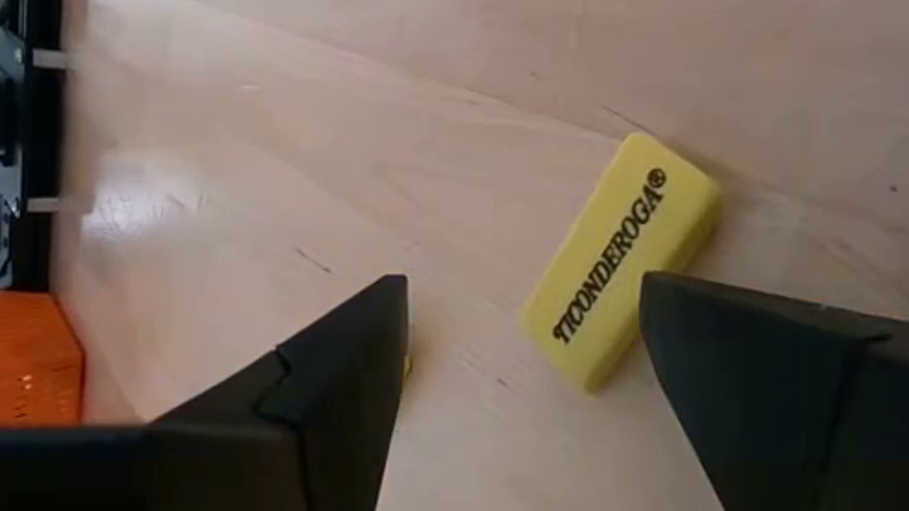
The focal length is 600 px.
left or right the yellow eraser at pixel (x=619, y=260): right
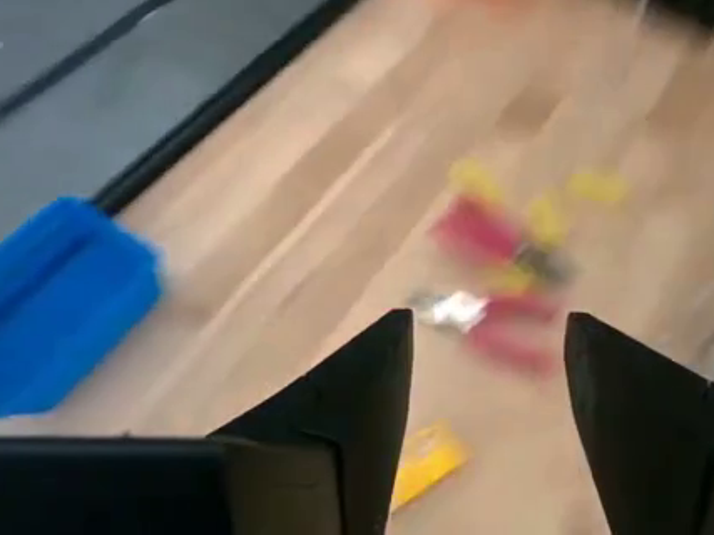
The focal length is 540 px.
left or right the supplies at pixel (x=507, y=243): right
